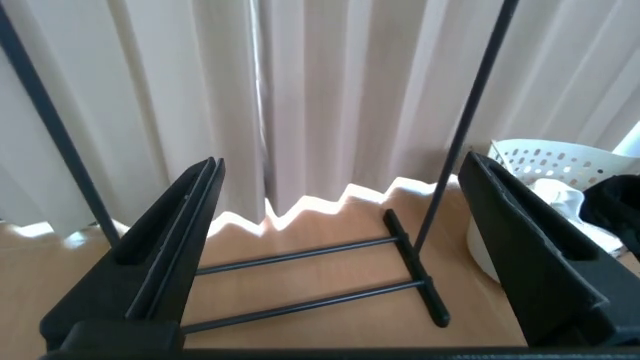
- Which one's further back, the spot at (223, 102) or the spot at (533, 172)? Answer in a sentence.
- Measured from the camera, the farther of the spot at (223, 102) and the spot at (533, 172) is the spot at (533, 172).
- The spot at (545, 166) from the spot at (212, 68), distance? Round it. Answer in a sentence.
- The straight-line distance between the spot at (545, 166) and the spot at (212, 68) is 102 centimetres.
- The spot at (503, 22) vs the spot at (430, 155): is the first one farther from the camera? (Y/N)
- N.
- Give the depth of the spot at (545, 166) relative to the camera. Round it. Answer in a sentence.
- The image puts the spot at (545, 166) at a depth of 102 centimetres.
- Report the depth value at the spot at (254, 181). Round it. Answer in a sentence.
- From the viewpoint of this photo, the spot at (254, 181) is 95 centimetres away.
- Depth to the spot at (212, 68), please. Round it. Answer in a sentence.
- The camera is separated from the spot at (212, 68) by 75 centimetres.
